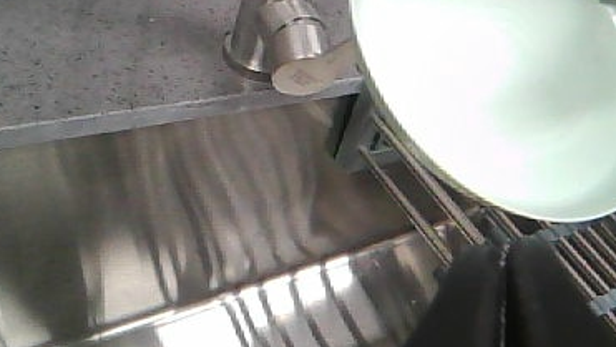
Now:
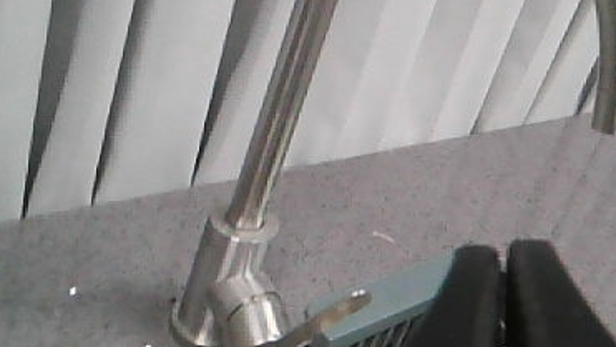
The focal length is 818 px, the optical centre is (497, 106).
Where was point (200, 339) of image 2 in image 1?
[251, 65]
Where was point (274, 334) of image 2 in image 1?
[315, 52]
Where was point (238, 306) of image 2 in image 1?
[282, 26]
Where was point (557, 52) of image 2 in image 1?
out of view
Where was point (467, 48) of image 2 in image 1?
out of view
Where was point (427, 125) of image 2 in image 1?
out of view
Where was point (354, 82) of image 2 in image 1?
out of view
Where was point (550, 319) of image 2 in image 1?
on the gripper
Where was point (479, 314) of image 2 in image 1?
on the gripper
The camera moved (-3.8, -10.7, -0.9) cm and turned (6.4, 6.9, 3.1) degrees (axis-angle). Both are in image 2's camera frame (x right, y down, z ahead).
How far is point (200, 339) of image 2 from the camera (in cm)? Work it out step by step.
Same point in image 1: (251, 65)
Lens distortion: small
Without the rotation = (251, 65) rotated by (-6.4, -6.9, -3.1) degrees = (139, 174)
Disparity in y = 174 - 339 = -165 px
Pixels from centre = 174 - 106 = 68 px
Depth = (focal length * move down - pixels from centre * move ahead) / disparity = (818 * (-10.7) - 68 * (-0.9)) / (-165) = (-8752.6 - (-61.2)) / (-165) = -8691.4 / (-165) = 52.7 cm
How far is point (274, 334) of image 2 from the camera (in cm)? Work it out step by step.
Same point in image 1: (315, 52)
Lens distortion: small
Without the rotation = (315, 52) rotated by (-6.4, -6.9, -3.1) degrees = (208, 156)
Disparity in y = 156 - 334 = -178 px
Pixels from centre = 156 - 106 = 50 px
Depth = (focal length * move down - pixels from centre * move ahead) / disparity = (818 * (-10.7) - 50 * (-0.9)) / (-178) = (-8752.6 - (-45)) / (-178) = -8707.6 / (-178) = 48.9 cm
